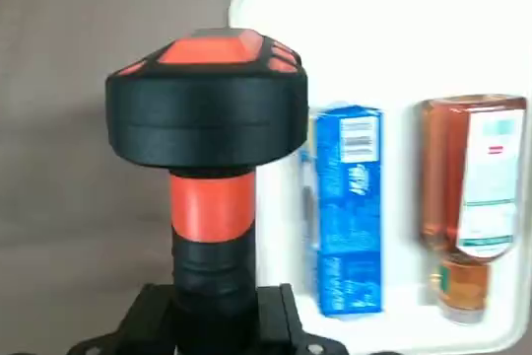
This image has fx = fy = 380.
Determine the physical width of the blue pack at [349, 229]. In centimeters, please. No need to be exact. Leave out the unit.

5

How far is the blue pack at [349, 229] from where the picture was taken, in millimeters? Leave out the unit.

308

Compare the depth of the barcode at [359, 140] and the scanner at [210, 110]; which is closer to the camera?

scanner

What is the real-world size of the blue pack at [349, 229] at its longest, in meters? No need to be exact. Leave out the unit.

0.18

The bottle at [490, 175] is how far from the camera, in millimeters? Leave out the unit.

290

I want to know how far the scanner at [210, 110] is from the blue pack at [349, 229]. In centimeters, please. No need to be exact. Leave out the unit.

25

